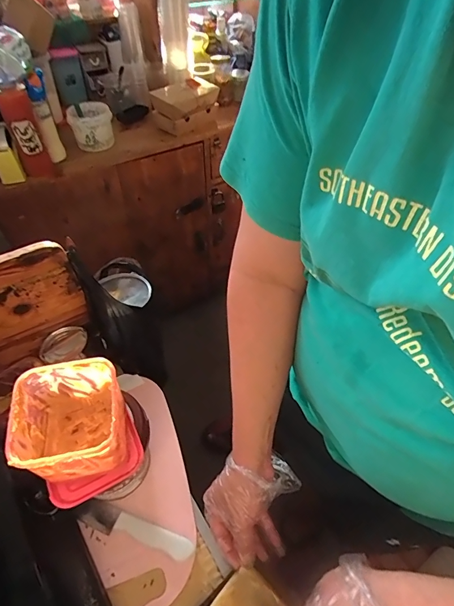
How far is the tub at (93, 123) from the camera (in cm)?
104.5
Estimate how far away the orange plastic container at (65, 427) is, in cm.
41.0
